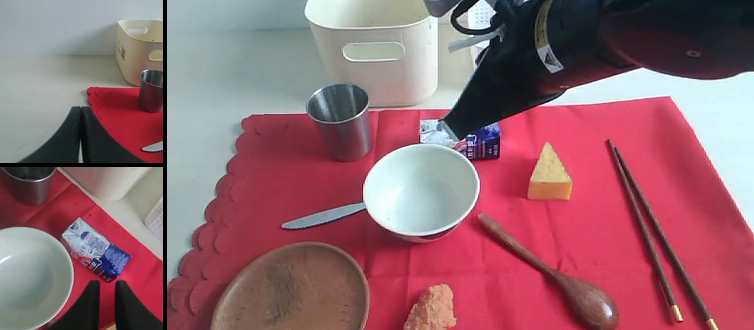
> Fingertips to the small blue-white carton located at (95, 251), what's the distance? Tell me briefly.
About 168 mm.
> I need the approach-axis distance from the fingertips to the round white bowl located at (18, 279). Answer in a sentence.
It's 144 mm.
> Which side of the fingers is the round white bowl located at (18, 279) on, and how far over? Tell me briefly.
123 mm to the left.
